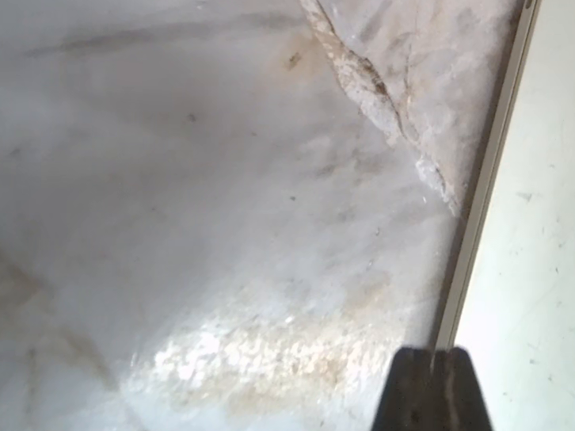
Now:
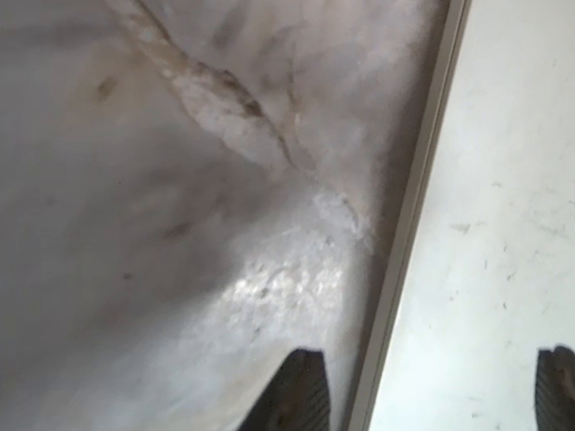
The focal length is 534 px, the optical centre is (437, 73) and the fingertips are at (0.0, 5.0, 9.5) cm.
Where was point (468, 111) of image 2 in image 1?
[531, 104]
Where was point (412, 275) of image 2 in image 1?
[486, 234]
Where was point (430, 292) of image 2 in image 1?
[500, 245]
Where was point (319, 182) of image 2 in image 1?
[420, 151]
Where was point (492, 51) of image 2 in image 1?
[549, 61]
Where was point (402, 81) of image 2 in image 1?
[481, 82]
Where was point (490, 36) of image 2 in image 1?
[548, 49]
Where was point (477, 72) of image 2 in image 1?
[538, 75]
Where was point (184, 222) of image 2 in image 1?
[331, 165]
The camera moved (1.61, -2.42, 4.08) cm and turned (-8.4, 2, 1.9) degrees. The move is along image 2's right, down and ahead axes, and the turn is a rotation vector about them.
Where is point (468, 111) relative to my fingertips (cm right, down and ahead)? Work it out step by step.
Same point in image 1: (531, 104)
Lens distortion: small
With the camera's turn undone = (531, 104) rotated by (8.4, -2, -1.9) degrees = (512, 23)
Shift in y = 23 − 111 = -88 px
Pixels from centre = 23 − 73 = -50 px
Depth = (focal length × move down − pixels from centre × move ahead) ÷ shift = (534 × (-2.42) − (-50) × 4.08) ÷ (-88) = (-1292.28 − (-204)) ÷ (-88) = -1088.28 ÷ (-88) = 12.4 cm
Right of the camera = (x − centre x) × depth ÷ focal length = (468 − 437) × 12.4 ÷ 534 = 0.7 cm
Down from the camera = (y − centre y) × depth ÷ focal length = (111 − 73) × 12.4 ÷ 534 = 0.9 cm
From the fingertips = (right, down, depth) − fingertips = (0.7, 0.9, 12.4) − (0.0, 5.0, 9.5) = (0.7, -4.1, 2.9) cm
If I closed now, would that point be between the fingertips? no
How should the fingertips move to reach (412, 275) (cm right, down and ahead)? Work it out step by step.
Same point in image 1: (486, 234)
Lens distortion: small
With the camera's turn undone = (486, 234) rotated by (8.4, -2, -1.9) degrees = (470, 150)
Shift in y = 150 − 275 = -125 px
Pixels from centre = 150 − 73 = 77 px
Depth = (focal length × move down − pixels from centre × move ahead) ÷ shift = (534 × (-2.42) − 77 × 4.08) ÷ (-125) = (-1292.28 − 314.16) ÷ (-125) = -1606.44 ÷ (-125) = 12.9 cm
Right of the camera ≈ -0.6 cm
Down from the camera ≈ 4.5 cm
From the fingertips = (right, down, depth) − fingertips = (-0.6, 4.5, 12.9) − (0.0, 5.0, 9.5) = (-0.6, -0.5, 3.4) cm
If I closed now, would that point be between the fingertips? no
